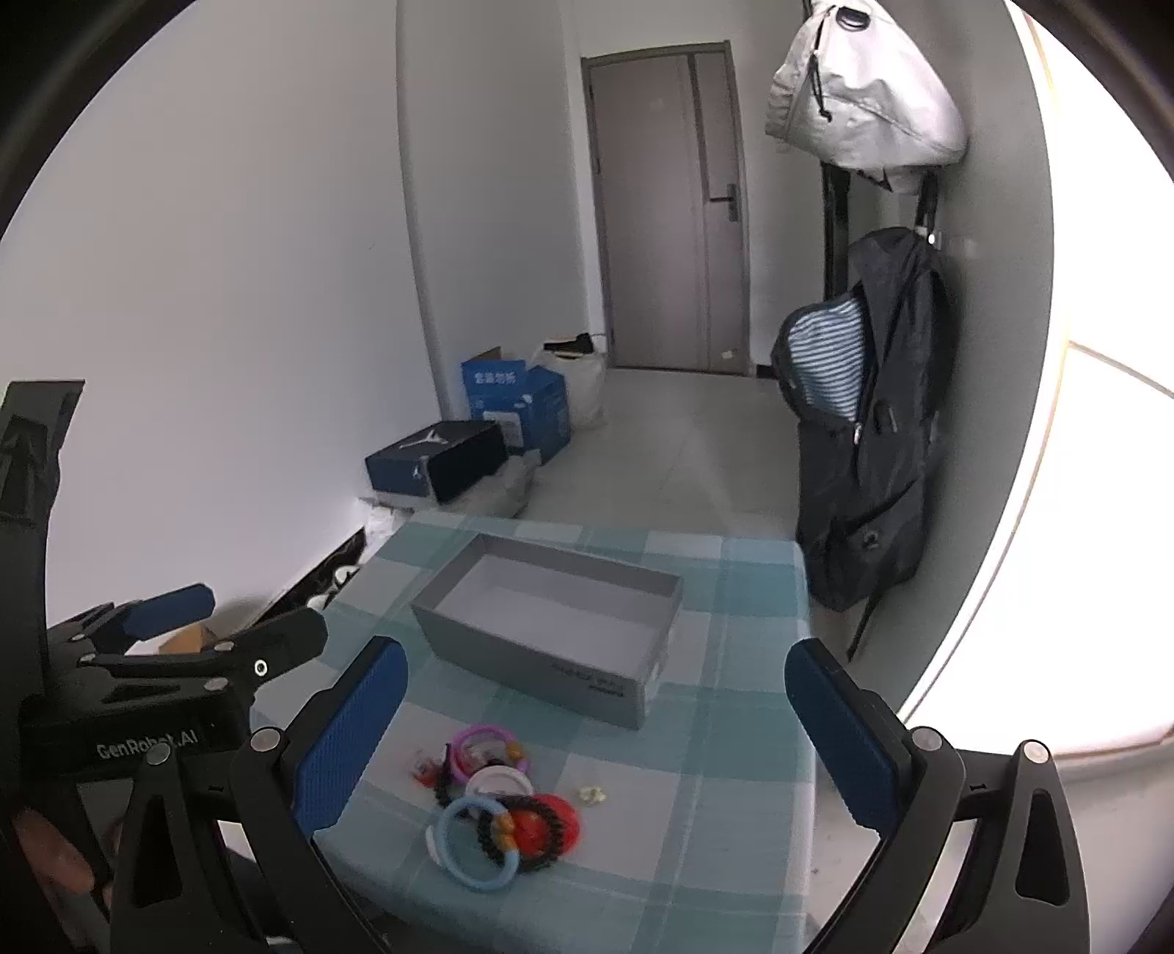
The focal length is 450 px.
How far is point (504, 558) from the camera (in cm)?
38.4
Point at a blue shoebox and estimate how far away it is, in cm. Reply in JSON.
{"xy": [507, 392], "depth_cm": 146.3}
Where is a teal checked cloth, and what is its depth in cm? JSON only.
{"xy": [695, 856], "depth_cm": 19.6}
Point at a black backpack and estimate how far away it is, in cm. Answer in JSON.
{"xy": [862, 362], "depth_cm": 43.3}
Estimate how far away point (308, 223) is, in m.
0.800
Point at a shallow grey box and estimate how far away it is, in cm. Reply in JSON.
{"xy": [577, 630], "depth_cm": 35.8}
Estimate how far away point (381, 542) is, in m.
1.112
